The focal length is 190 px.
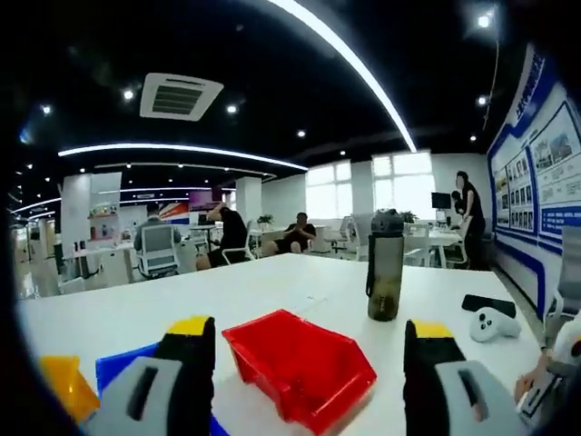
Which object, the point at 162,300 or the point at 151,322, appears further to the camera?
the point at 162,300

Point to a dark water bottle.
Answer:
[385, 265]

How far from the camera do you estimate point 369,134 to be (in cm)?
367.3

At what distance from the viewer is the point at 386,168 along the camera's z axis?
4.503 metres

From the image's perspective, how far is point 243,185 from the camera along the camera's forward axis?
17.787 ft

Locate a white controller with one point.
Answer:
(495, 324)

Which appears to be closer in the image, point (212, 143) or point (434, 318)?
point (434, 318)

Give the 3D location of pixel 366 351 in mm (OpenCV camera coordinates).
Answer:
(109, 203, 272)

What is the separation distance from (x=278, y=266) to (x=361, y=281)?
1.353 feet

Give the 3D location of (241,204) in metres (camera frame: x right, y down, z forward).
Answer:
(-1.819, -0.829, 5.483)

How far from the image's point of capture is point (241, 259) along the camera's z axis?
7.156 feet

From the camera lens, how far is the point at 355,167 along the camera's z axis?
4919 mm

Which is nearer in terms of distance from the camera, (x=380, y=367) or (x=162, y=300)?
(x=380, y=367)

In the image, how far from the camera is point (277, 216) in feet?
19.580

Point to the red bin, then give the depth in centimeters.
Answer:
(300,362), 23.4 centimeters

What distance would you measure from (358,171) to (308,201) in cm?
173.2

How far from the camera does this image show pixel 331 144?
14.040 ft

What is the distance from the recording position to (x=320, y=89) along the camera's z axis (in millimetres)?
2165

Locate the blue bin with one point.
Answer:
[123,362]

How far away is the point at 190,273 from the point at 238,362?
70.7 cm

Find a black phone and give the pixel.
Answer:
(490, 304)

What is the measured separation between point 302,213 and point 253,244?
1.171 m
